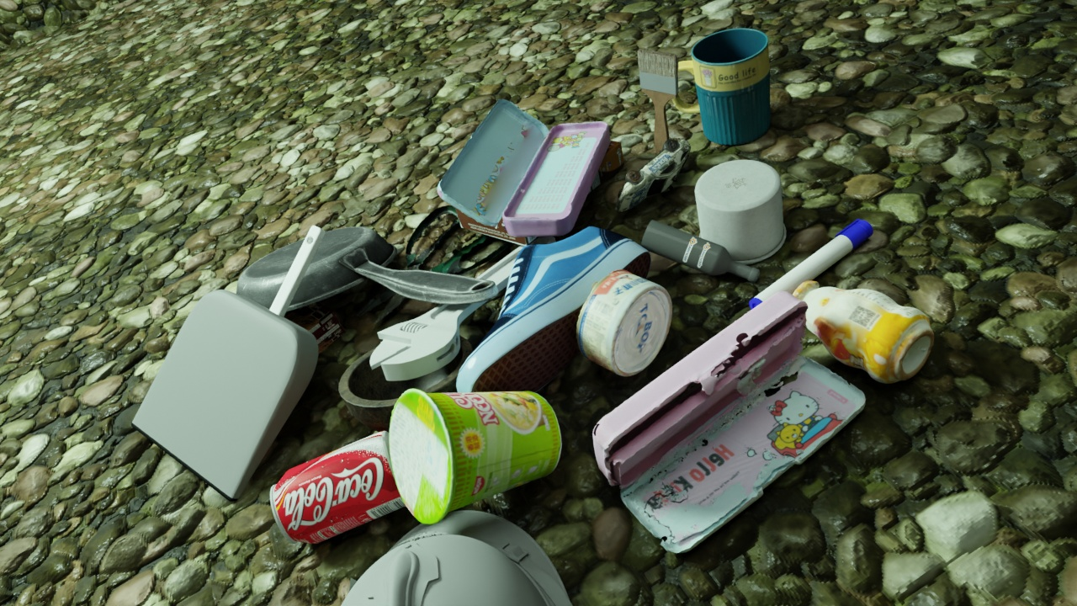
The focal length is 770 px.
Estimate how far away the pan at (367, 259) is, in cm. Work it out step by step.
Edges: (235, 292), (496, 284)
True size ≈ 27.3 cm
Size in the image = √((496 - 235)² + (292 - 284)²) = 261 px
Distance from the camera = focal length × true size / size in the image = 770 × 27.3 / 261 = 80.5 cm
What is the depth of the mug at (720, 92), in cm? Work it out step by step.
Edges: (725, 29), (725, 145)
True size ≈ 13.4 cm
Size in the image = 145 - 29 = 116 px
Distance from the camera = focal length × true size / size in the image = 770 × 13.4 / 116 = 88.9 cm
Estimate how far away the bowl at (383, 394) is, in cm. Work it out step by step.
Edges: (347, 408), (467, 340)
True size ≈ 12.4 cm
Size in the image = √((467 - 347)² + (408 - 340)²) = 138 px
Distance from the camera = focal length × true size / size in the image = 770 × 12.4 / 138 = 69.2 cm
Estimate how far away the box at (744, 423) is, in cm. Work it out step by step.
Edges: (595, 458), (806, 302)
True size ≈ 19.5 cm
Size in the image = √((806 - 595)² + (458 - 302)²) = 262 px
Distance from the camera = focal length × true size / size in the image = 770 × 19.5 / 262 = 57.3 cm
